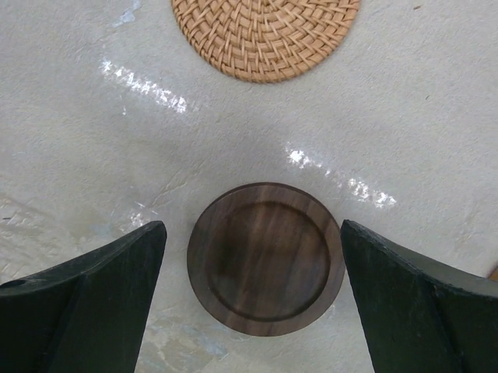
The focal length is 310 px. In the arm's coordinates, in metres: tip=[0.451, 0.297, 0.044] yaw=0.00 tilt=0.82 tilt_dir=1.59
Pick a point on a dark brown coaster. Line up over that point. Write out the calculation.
Dark brown coaster: pixel (266, 259)
Spot straight below the gripper: (253, 221)
Error right in the picture ≈ 0.008 m
Error up in the picture ≈ -0.022 m
Picture right, in the arm's axes = (cos(yaw), sin(yaw)) = (cos(0.00), sin(0.00)) = (1.000, 0.000)
Picture up, in the arm's axes = (-sin(yaw), cos(yaw)) = (0.000, 1.000)
Move = error right × picture right + error up × picture up = 0.008 × (1.000, 0.000) + (-0.022) × (0.000, 1.000) = (0.008, -0.022) m
Goal = tip + move = (0.451, 0.297) + (0.008, -0.022) = (0.459, 0.275) m
Length of the move = √(0.008² + (-0.022)²) = 0.023 m
Lined up already (within 0.02 m)? 0.023 ≥ 0.02, so no
